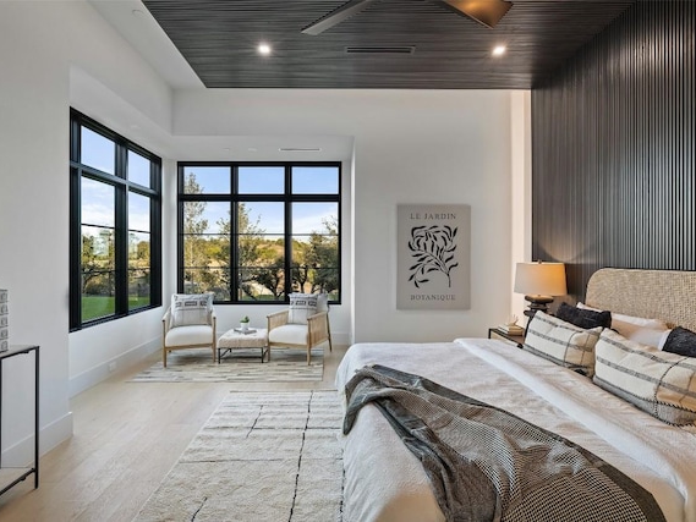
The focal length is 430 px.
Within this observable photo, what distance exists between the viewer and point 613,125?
3.35 m

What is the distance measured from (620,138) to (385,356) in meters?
2.40

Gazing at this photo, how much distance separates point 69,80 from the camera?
3279 mm

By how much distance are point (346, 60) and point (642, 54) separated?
2273 millimetres

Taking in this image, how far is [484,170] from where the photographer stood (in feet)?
18.3

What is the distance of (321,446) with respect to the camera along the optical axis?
296 centimetres

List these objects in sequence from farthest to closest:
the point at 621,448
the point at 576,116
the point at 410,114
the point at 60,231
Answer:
1. the point at 410,114
2. the point at 576,116
3. the point at 60,231
4. the point at 621,448

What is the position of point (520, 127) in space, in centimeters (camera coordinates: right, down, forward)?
(211, -163, 531)

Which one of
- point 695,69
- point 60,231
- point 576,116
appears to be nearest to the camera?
point 695,69

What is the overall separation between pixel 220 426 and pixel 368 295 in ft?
8.84

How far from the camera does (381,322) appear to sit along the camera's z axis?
5.54 m

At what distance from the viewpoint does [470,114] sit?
555 centimetres

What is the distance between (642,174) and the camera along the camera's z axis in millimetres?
3068

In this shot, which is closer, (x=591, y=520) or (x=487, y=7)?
(x=591, y=520)

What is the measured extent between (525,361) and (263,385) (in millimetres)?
2684

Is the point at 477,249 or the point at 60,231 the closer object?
the point at 60,231

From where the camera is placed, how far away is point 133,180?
18.6ft

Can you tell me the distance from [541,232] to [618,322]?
1675mm

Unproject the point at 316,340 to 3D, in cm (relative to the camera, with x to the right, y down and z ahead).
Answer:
(-42, 103, 555)

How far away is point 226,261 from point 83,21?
3.86 metres

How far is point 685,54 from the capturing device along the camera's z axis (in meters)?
2.70

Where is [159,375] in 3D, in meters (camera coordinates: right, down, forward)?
(-2.13, 1.30, 4.78)

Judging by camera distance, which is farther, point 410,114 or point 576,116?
point 410,114
